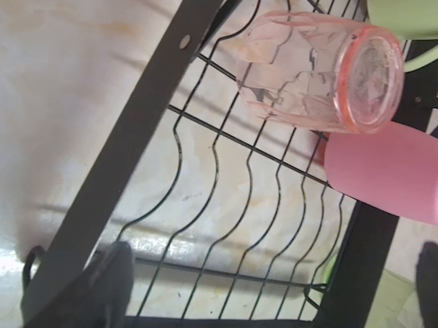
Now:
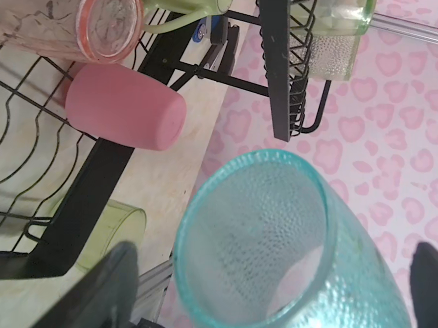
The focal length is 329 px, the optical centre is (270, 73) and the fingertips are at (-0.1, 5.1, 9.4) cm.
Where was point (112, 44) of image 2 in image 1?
[371, 103]
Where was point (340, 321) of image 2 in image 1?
out of view
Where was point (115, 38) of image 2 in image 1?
[374, 96]
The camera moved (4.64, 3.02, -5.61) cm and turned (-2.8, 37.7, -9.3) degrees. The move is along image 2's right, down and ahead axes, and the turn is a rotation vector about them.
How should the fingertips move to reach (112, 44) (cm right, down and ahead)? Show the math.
In image 1: (371, 103)
Lens distortion: small
Corrected for the turn = (371, 103) rotated by (2.8, -37.7, 9.3) degrees = (142, 85)
Disparity in y = 85 − 44 = 41 px
Pixels from centre = 85 − 73 = 12 px
Depth = (focal length × move down − pixels from centre × move ahead) ÷ disparity = (329 × 3.02 − 12 × (-5.61)) ÷ 41 = (993.58 − (-67.32)) ÷ 41 = 1060.9 ÷ 41 = 25.9 cm
Right of the camera = (x − centre x) × depth ÷ focal length = (112 − 270) × 25.9 ÷ 329 = -12.4 cm
Down from the camera = (y − centre y) × depth ÷ focal length = (44 − 73) × 25.9 ÷ 329 = -2.3 cm
From the fingertips = (right, down, depth) − fingertips = (-12.4, -2.3, 25.9) − (-0.1, 5.1, 9.4) = (-12.3, -7.4, 16.5) cm
Between the fingers? no
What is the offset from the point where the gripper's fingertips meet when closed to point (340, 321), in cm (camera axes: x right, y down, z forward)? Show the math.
In image 1: out of view, so can't triangulate
Depth by eye ≈ 10.3 cm
Right of the camera ≈ 2.2 cm
Down from the camera ≈ 7.3 cm
From the fingertips = (right, down, depth) − fingertips = (2.2, 7.3, 10.3) − (-0.1, 5.1, 9.4) = (2.3, 2.2, 0.9) cm
Between the fingers? no
